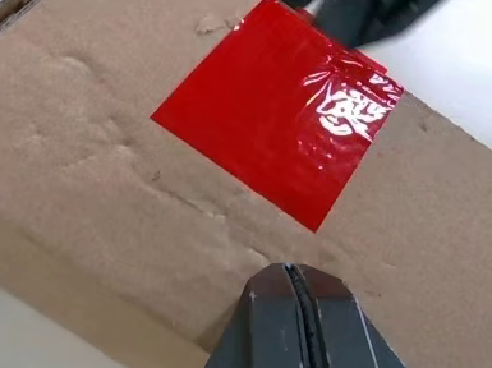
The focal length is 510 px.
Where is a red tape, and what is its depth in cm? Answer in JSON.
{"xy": [275, 106], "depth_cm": 11.6}
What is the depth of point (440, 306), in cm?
10.8
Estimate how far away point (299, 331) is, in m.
0.07
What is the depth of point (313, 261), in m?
0.10
